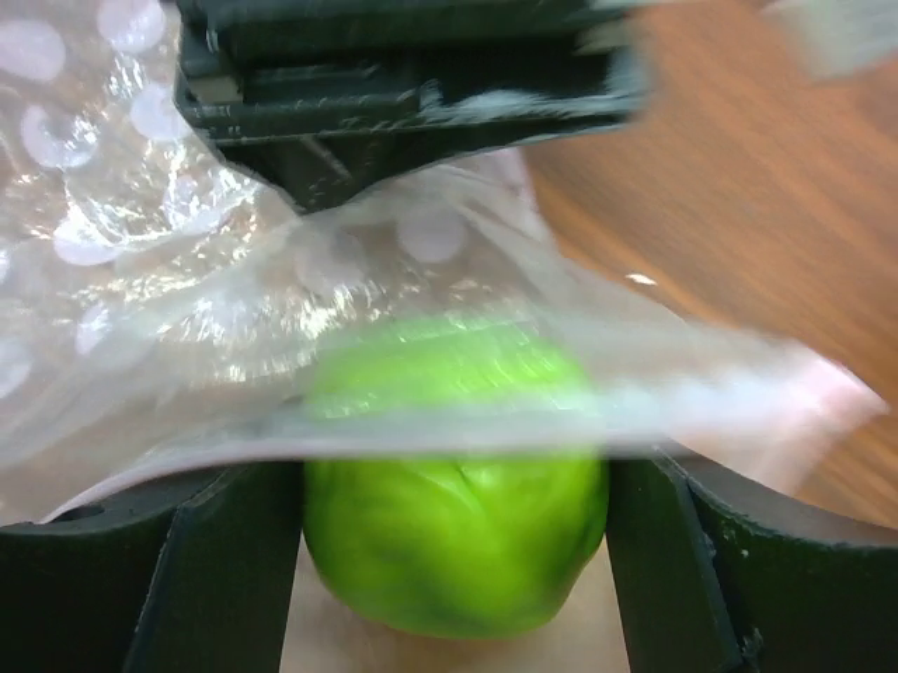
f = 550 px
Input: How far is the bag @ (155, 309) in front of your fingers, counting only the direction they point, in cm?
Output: I'd say 5.3 cm.
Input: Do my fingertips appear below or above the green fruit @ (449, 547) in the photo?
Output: In the photo, the fingertips are above the green fruit @ (449, 547).
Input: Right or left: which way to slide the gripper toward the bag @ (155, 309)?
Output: Left!
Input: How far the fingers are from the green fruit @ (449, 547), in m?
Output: Close to 0.049 m.
